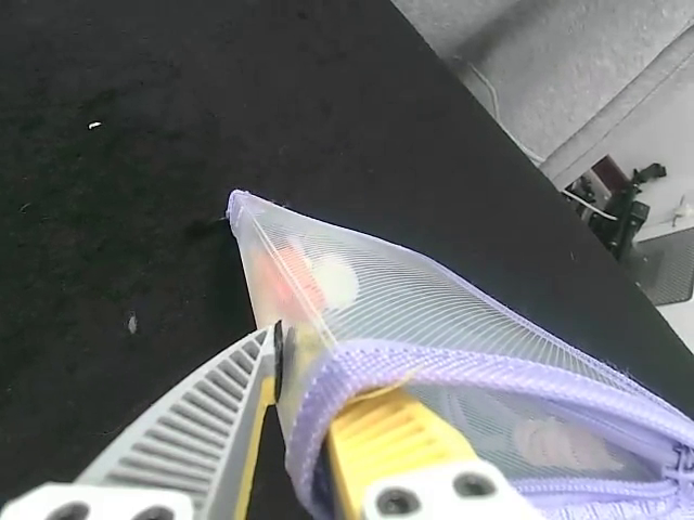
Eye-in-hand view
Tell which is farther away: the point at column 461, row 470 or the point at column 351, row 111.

the point at column 351, row 111

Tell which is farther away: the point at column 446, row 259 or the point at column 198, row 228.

the point at column 446, row 259

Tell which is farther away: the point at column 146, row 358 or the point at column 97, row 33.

the point at column 97, row 33

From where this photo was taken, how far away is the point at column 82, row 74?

0.282 meters

